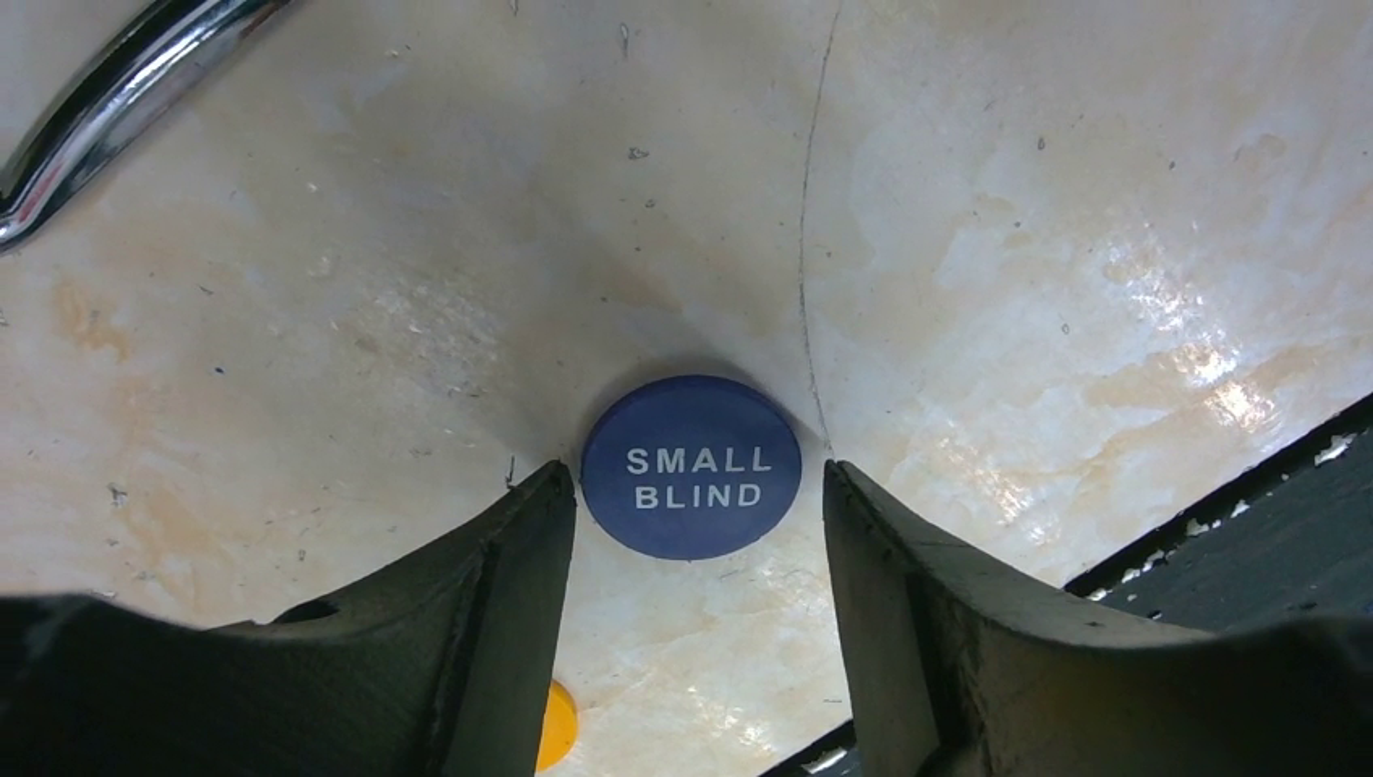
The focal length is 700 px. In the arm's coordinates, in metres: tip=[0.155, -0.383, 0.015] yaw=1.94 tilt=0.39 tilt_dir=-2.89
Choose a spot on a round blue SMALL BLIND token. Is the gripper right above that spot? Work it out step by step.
Round blue SMALL BLIND token: at (693, 452)
Spot straight below the gripper: (697, 479)
Offset right in the picture ≈ -0.001 m
Offset up in the picture ≈ 0.009 m
Picture right, in the arm's axes = (cos(yaw), sin(yaw)) = (cos(1.94), sin(1.94)) = (-0.361, 0.933)
Picture up, in the arm's axes = (-sin(yaw), cos(yaw)) = (-0.933, -0.361)
Move = offset right · picture right + offset up · picture up = -0.001 · (-0.361, 0.933) + 0.009 · (-0.933, -0.361) = (-0.008, -0.004) m
Goal = tip + move = (0.155, -0.383) + (-0.008, -0.004) = (0.147, -0.387) m
Length of the move = √((-0.008)² + (-0.004)²) = 0.009 m
Lined up (within 0.02 m)? 0.009 < 0.02, so yes
